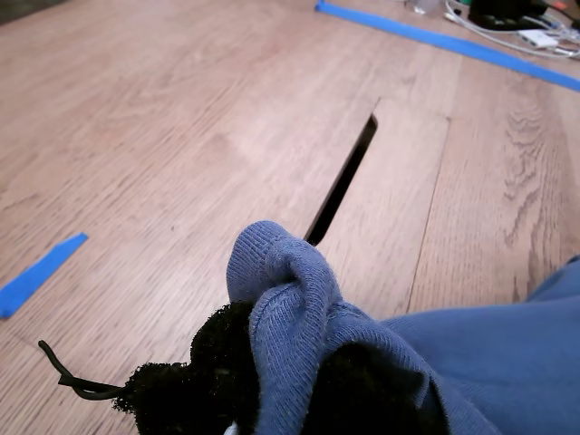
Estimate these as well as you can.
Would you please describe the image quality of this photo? Slightly soft and grainy
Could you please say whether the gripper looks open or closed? Can't tell; the jaws aren't clearly visible
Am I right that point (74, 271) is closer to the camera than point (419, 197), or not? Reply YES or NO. YES
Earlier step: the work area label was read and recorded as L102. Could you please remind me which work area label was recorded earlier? L102
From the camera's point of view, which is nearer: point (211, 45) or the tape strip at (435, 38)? point (211, 45)
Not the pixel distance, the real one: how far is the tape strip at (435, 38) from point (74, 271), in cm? 56.9
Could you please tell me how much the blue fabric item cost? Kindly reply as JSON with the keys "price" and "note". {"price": null, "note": "The price can't be told from the photo."}
